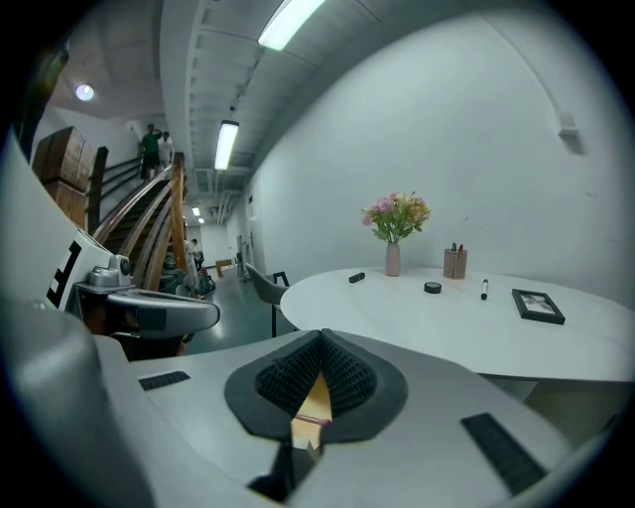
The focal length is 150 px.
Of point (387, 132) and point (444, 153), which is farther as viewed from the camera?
point (387, 132)

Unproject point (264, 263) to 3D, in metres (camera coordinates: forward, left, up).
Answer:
(2.687, 1.029, -0.190)

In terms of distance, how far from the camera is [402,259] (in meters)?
0.726

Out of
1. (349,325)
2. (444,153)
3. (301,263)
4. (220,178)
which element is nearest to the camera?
(349,325)

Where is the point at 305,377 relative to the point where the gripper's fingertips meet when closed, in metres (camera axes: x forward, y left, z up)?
(-0.029, 0.002, -0.024)

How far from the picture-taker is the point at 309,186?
1.305 meters

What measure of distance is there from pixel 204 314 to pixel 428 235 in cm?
79.4

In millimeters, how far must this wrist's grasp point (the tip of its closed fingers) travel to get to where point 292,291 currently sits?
415

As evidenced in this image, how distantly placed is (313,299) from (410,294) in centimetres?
28.2

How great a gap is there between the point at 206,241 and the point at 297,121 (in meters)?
4.513

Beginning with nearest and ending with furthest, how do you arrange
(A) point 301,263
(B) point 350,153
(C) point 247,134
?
(B) point 350,153 < (A) point 301,263 < (C) point 247,134

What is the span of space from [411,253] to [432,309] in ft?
1.500

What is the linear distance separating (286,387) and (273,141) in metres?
2.585

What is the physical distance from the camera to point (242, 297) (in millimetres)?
2638

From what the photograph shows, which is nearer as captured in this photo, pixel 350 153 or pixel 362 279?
pixel 362 279

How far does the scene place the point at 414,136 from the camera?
1.842 feet

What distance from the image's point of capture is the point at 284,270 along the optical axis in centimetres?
196.6

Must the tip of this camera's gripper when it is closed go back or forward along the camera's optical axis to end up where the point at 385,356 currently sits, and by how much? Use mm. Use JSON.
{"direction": "back", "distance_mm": 45}

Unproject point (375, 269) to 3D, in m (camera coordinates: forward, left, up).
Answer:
(0.694, -0.265, -0.078)

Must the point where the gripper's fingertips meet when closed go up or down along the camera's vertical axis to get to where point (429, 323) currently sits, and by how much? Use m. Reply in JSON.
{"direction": "down", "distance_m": 0.086}

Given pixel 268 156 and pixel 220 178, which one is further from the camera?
pixel 220 178

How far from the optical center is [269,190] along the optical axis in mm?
2086

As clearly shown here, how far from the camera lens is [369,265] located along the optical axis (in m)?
0.896

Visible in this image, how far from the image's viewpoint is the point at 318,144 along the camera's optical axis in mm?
1123

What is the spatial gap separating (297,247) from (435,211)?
1.299 m

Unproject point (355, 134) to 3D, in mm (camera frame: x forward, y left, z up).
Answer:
(826, -233, 780)

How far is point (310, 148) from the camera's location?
122.1cm
